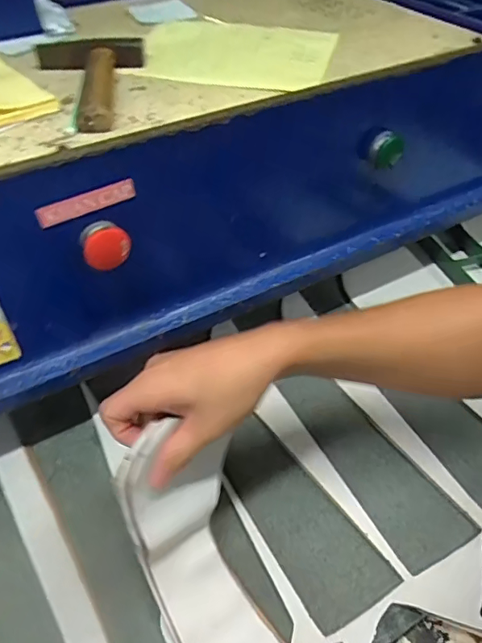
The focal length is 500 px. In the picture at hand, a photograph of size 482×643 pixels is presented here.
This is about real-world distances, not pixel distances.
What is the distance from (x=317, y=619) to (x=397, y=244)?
435mm

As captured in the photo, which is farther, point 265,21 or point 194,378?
point 265,21

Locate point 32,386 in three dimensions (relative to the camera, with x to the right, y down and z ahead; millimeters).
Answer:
(-201, 63, 482)

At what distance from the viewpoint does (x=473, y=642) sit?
1.485 ft

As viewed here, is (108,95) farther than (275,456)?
No

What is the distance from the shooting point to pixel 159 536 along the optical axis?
0.40 meters

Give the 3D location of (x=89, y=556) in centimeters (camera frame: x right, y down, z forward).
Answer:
(-14.7, 22.8, 48.4)

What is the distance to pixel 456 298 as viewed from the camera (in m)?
0.41

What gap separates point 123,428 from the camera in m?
0.38

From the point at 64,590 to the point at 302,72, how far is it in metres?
0.56

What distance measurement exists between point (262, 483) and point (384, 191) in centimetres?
46.5

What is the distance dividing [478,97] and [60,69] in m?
0.50

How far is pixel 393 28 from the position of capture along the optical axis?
0.58 m

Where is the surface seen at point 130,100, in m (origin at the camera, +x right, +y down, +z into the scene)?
(-0.106, -0.212, 0.478)

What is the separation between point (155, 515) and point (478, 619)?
1.003ft

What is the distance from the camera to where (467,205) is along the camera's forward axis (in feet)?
2.23

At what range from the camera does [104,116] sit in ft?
1.39

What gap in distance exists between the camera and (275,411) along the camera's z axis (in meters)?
0.58

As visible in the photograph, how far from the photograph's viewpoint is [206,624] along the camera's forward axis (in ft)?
1.39

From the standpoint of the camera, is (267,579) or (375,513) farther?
(375,513)

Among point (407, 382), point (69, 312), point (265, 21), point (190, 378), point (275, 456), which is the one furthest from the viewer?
point (265, 21)

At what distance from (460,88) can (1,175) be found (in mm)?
525

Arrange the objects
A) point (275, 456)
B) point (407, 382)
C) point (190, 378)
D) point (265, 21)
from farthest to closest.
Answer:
point (265, 21)
point (275, 456)
point (407, 382)
point (190, 378)
